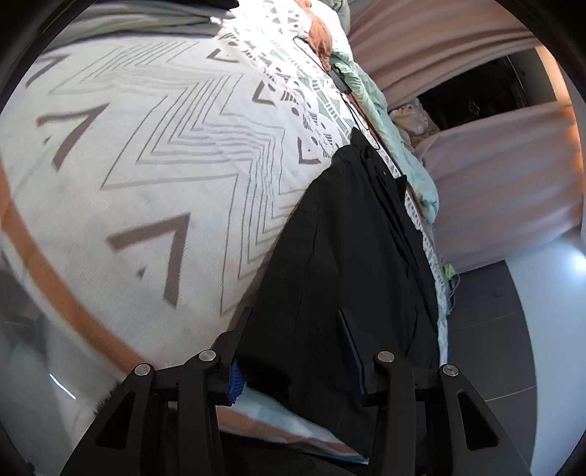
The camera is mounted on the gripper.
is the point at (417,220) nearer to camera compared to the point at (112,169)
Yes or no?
No
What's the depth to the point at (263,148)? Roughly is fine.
7 inches
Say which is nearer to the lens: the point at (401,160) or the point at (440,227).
The point at (401,160)
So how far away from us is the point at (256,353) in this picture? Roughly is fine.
3 inches
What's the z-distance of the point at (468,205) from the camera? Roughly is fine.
53 inches
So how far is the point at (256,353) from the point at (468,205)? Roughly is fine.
76 inches
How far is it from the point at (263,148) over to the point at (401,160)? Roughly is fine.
41 inches
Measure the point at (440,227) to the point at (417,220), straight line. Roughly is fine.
40 inches
